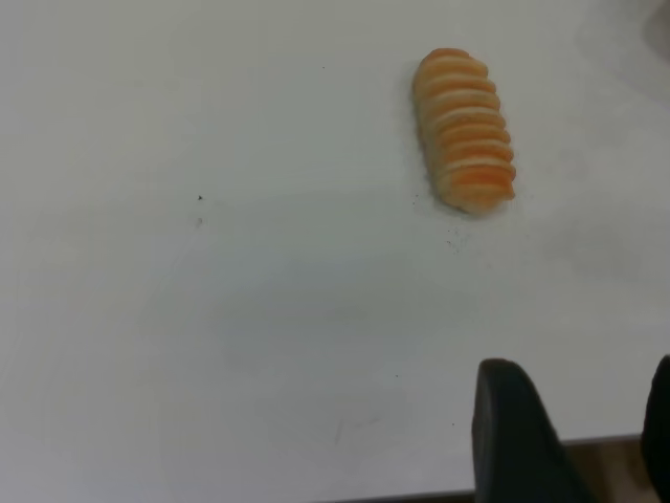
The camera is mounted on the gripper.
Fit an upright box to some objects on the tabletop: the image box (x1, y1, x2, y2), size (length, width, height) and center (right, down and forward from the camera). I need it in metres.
1. orange bread roll: [412, 49, 515, 214], [0.141, 0.060, 0.043], [0.099, -0.092, 0.504] m

